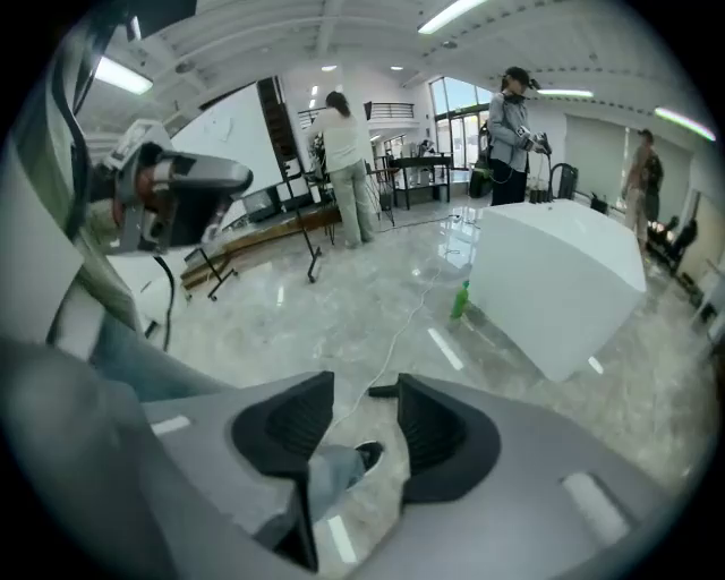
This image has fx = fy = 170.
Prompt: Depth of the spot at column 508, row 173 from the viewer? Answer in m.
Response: 0.927 m

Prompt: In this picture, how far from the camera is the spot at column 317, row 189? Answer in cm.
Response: 248.5 cm

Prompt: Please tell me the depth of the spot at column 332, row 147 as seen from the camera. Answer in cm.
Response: 116.3 cm

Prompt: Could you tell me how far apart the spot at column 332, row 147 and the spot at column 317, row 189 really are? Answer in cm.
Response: 147.7 cm

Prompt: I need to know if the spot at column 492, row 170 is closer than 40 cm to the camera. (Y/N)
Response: N

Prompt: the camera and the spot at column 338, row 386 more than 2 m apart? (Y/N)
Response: N

